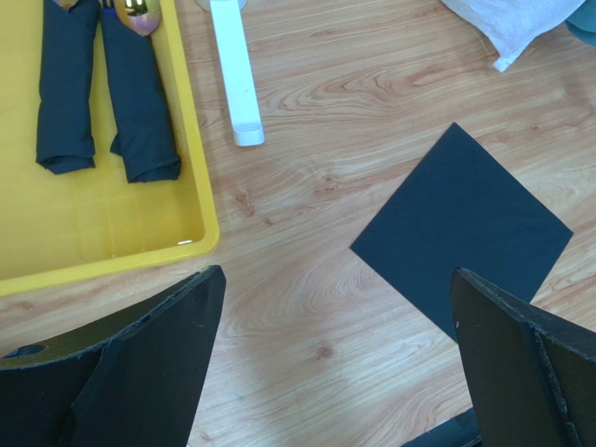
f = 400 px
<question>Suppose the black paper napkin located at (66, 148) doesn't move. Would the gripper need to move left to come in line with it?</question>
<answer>Yes.</answer>
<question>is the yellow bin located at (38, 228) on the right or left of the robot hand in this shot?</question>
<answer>Left.</answer>
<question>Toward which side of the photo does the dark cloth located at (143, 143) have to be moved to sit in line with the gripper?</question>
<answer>Right.</answer>
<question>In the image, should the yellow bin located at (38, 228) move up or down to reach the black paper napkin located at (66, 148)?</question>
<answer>Up.</answer>
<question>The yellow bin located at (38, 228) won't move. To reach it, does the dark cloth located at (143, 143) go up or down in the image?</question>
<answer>Down.</answer>
